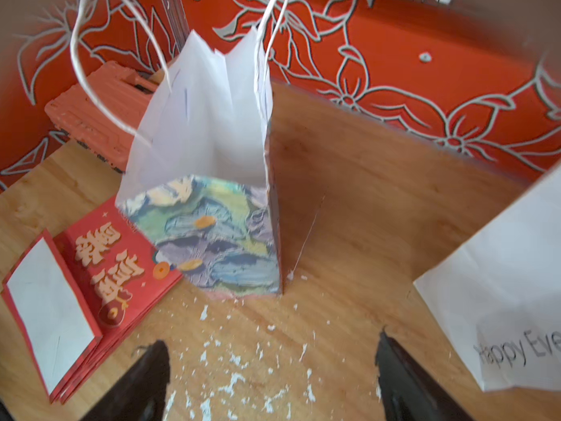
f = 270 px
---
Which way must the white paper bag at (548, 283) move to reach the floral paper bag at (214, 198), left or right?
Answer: Left.
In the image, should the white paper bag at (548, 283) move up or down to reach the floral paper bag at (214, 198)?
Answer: Up.
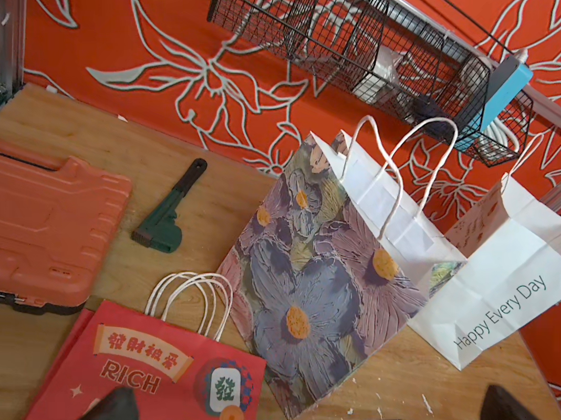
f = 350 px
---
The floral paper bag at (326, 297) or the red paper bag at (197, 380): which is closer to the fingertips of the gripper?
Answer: The floral paper bag.
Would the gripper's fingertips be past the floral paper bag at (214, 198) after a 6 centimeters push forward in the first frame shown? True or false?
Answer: False.
